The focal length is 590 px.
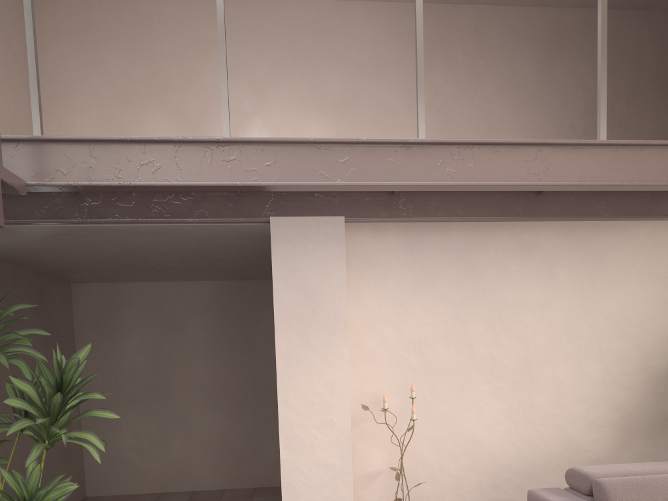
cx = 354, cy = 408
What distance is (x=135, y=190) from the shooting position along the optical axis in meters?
2.61

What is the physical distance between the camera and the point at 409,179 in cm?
269

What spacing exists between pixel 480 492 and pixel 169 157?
2464 millimetres

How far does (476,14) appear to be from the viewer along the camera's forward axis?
201 inches

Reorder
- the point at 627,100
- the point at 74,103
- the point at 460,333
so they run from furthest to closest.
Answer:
the point at 627,100, the point at 74,103, the point at 460,333

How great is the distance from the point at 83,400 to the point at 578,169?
2649mm

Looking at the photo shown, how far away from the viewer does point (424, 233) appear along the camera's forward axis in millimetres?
3419

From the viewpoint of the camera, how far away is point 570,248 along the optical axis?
139 inches

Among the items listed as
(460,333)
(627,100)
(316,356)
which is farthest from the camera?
(627,100)

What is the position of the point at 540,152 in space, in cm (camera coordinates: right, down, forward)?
(86, -118, 274)

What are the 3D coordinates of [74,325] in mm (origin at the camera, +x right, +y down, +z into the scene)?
(-2622, -780, 5537)

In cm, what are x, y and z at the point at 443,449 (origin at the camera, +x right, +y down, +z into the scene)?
(54, 25, 354)

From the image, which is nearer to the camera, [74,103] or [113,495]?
[74,103]

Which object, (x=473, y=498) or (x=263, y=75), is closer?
(x=473, y=498)

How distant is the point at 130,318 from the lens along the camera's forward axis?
559 centimetres

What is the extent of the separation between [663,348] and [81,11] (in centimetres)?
512

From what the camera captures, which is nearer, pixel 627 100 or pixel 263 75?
pixel 263 75

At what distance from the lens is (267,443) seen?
19.1 ft

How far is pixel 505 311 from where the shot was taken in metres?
3.51

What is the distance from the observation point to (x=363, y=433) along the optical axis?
3.48m

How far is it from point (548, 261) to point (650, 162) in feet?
2.66

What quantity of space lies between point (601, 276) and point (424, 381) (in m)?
1.25

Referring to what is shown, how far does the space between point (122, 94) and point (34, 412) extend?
3287mm
